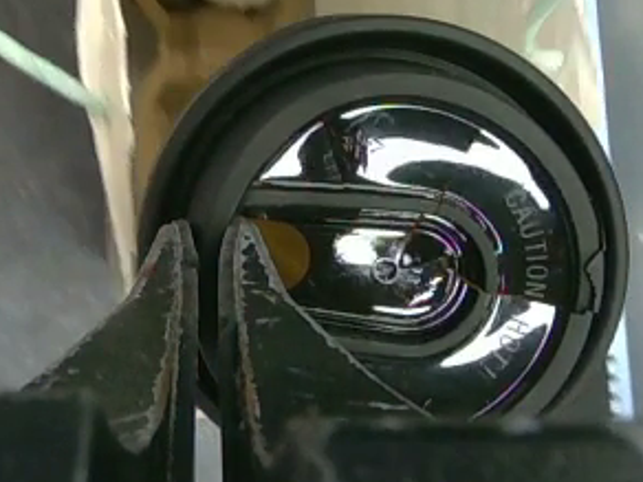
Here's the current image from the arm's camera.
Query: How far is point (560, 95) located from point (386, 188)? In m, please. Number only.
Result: 0.036
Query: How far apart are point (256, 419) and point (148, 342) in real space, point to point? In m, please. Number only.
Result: 0.025
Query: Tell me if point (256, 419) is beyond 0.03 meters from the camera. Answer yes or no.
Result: yes
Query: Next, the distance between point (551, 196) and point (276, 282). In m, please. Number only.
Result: 0.061
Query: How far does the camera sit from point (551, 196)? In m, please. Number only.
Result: 0.154
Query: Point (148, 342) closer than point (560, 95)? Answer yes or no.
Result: yes
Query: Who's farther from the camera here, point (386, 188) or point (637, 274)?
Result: point (637, 274)
